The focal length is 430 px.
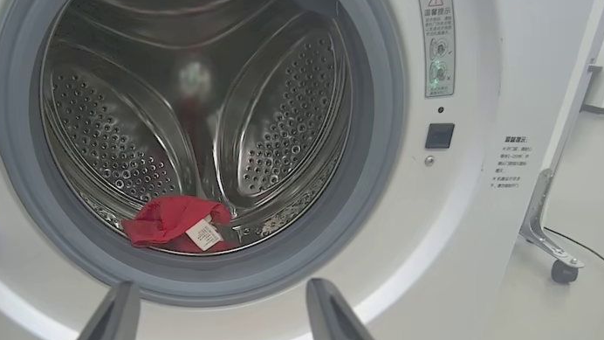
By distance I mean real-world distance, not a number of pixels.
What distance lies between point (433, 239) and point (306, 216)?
0.362ft

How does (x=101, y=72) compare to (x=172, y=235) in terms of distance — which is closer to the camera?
(x=172, y=235)

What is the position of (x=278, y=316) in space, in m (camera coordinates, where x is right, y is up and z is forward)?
(-0.022, -0.140, 0.397)

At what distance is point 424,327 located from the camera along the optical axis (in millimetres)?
421

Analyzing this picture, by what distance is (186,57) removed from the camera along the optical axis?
57.1 cm

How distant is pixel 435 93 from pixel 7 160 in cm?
32.9

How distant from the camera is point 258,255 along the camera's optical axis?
1.303 ft

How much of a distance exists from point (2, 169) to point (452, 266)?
385 mm

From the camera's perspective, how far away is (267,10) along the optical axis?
54.1cm

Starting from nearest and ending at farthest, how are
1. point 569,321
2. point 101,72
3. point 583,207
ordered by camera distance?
point 101,72, point 569,321, point 583,207

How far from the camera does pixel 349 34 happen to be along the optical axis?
0.33 meters

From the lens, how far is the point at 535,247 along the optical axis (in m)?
1.21

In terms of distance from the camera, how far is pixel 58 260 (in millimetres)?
323

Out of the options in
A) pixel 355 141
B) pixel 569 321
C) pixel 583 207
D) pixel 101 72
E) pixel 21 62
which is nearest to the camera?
pixel 21 62

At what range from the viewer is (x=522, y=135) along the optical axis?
37.0 centimetres

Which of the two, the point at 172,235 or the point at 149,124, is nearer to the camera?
the point at 172,235

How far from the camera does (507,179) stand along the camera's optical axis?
38.2cm

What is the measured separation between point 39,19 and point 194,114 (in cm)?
35.0

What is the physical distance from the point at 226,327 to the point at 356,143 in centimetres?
20.5

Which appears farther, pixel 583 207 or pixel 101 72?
pixel 583 207

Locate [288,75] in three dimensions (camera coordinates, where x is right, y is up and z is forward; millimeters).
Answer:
(-21, 123, 588)

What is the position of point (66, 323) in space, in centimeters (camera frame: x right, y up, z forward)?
(-21.1, -13.9, 34.1)

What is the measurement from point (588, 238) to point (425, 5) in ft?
4.01
